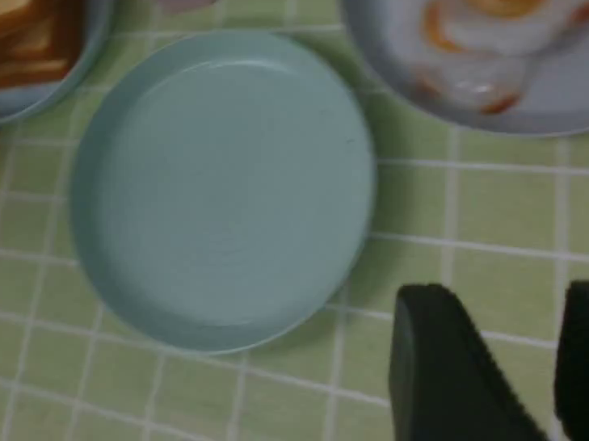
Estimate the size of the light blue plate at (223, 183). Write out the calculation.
True size ~ 17.7 cm
Edges: (144, 332), (302, 48)
Size in the image = sqrt((302 - 144)**2 + (332 - 48)**2) = 325 px
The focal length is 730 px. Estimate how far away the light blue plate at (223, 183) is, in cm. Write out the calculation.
Distance from the camera = focal length * true size / size in the image = 730 * 17.7 / 325 = 39.8 cm
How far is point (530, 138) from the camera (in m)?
0.35
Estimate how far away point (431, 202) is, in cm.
36.0
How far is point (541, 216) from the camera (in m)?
0.34
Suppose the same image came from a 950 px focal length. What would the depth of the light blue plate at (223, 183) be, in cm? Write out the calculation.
Distance from the camera = focal length * true size / size in the image = 950 * 17.7 / 325 = 51.7 cm
